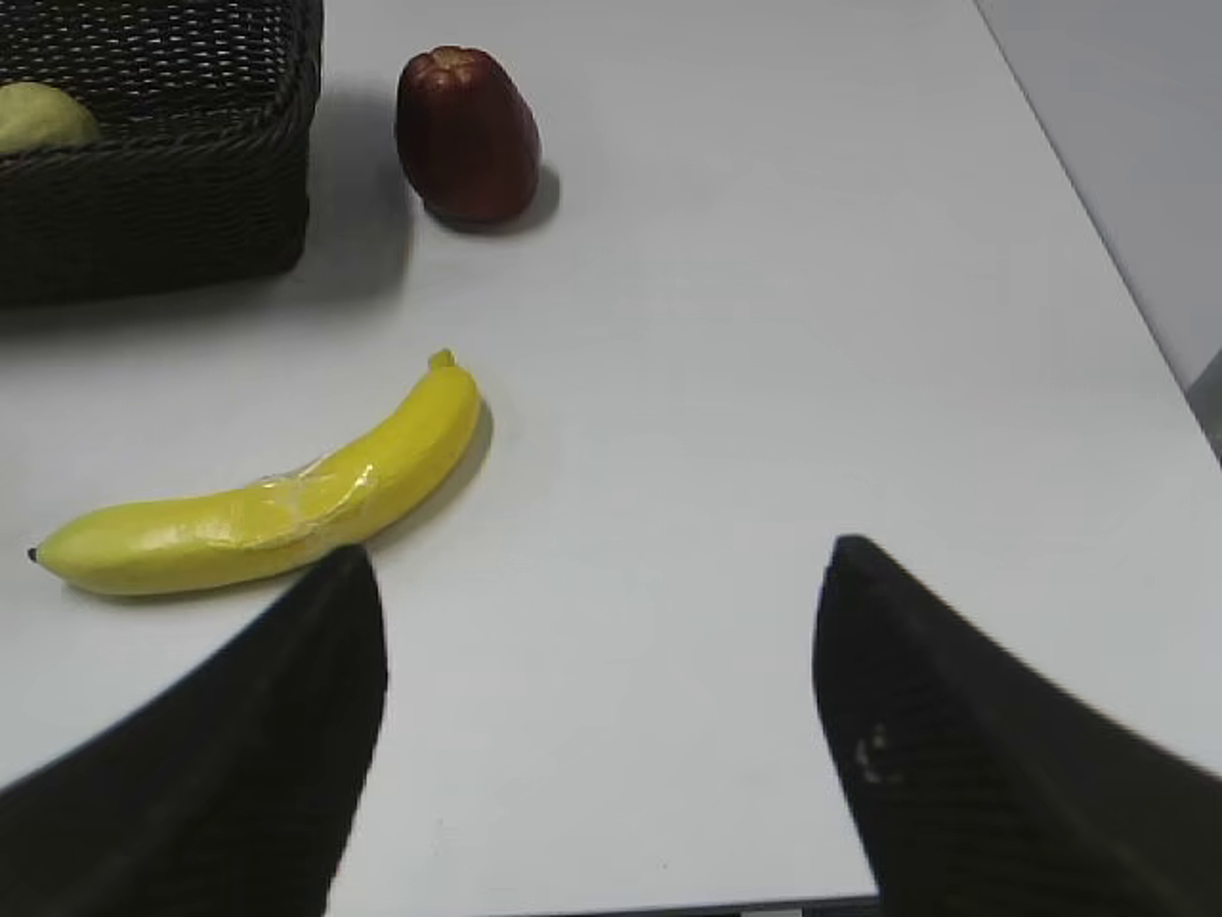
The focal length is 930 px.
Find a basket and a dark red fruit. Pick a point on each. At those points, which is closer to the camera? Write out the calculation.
Basket: pixel (174, 201), depth ≈ 43.4 cm
Dark red fruit: pixel (466, 134), depth ≈ 48.1 cm
Compare the depths: 43.4 < 48.1
Closer to the camera: basket
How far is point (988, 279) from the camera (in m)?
0.468
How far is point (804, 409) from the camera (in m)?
0.426
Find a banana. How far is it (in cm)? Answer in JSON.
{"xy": [266, 507], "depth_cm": 37.4}
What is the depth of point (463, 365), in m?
0.456
